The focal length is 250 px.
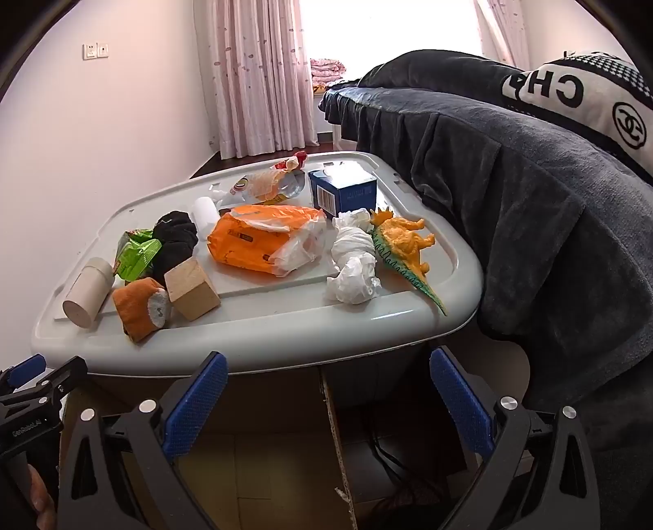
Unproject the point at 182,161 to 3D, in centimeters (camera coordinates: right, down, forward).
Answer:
(-92.2, -76.7, 124.1)

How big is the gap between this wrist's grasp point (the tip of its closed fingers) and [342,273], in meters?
0.065

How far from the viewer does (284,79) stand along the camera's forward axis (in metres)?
1.388

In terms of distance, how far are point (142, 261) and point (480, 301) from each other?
309 millimetres

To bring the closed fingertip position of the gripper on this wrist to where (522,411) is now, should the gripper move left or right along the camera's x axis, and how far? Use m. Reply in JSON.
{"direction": "right", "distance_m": 0.060}

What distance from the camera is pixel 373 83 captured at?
25.15 inches

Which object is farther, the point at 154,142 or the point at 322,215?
the point at 154,142

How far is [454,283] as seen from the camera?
0.196 meters

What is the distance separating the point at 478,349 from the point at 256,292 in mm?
283

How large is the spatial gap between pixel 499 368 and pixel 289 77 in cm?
207.6

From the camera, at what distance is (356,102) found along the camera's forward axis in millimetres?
578

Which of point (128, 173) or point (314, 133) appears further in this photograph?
point (314, 133)

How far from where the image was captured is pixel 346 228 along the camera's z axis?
20.3 cm

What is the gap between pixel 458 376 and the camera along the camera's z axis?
0.080 m

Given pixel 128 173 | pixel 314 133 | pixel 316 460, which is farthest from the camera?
pixel 314 133

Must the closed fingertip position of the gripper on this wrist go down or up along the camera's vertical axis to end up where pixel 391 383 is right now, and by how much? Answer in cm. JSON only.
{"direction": "down", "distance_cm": 13.4}

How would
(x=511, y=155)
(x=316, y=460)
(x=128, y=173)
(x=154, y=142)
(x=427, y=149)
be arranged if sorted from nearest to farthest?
(x=511, y=155) < (x=427, y=149) < (x=316, y=460) < (x=128, y=173) < (x=154, y=142)

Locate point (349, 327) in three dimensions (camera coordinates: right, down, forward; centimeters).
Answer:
(1.4, 3.1, 17.8)

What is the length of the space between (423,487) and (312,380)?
0.336 m

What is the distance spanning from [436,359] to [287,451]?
41.8cm

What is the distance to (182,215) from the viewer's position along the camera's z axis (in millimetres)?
244

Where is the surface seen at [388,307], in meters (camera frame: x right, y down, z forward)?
(0.044, 0.018, 0.184)

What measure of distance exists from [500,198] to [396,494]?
1.561ft

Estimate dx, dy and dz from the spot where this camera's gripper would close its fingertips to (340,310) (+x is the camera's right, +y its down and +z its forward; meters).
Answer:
(0.007, -0.016, 0.056)

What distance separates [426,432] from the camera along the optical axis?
1.278 feet

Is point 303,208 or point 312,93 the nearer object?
point 303,208

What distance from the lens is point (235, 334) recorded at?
175 millimetres
